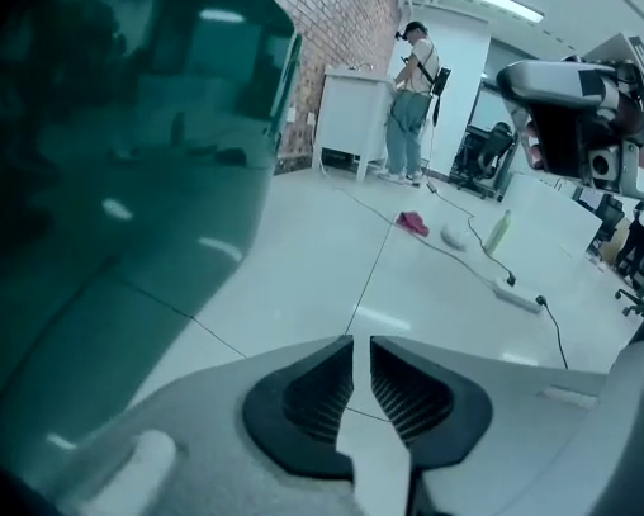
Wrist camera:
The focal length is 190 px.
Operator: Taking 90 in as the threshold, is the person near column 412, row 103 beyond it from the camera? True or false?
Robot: False
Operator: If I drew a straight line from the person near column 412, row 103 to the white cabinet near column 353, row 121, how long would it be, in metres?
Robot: 0.571
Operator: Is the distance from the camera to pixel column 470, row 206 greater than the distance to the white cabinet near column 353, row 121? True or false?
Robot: True
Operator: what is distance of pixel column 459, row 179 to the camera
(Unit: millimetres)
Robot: 2485
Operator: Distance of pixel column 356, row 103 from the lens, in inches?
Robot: 43.6
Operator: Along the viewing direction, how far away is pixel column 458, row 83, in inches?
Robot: 66.1
